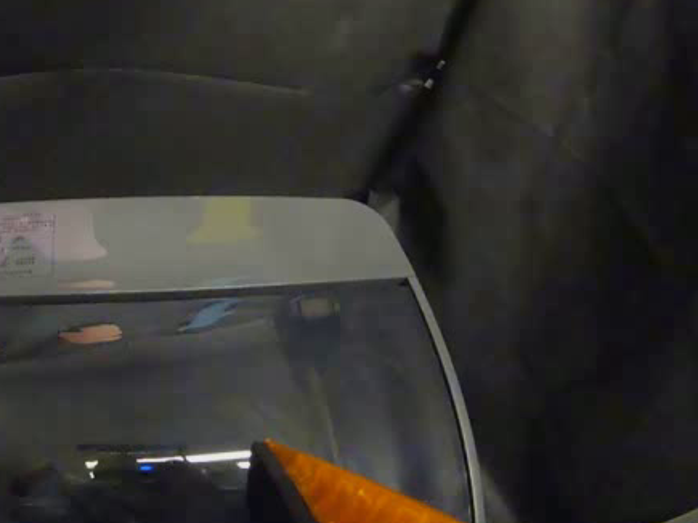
Depth-wise, point column 159, row 190 exceeds point column 151, row 81 by 6.6 inches.
The vector from point column 512, row 432 to point column 324, row 106 has a length of 26.9 inches.
In this photo, of point column 191, row 5 and point column 512, row 432, the more distant one is point column 512, row 432.
Taking depth into account, point column 159, row 190 and point column 515, row 193 are 22.1 inches apart.
From the viewpoint of this photo, point column 324, row 106 is 31.5 inches away.
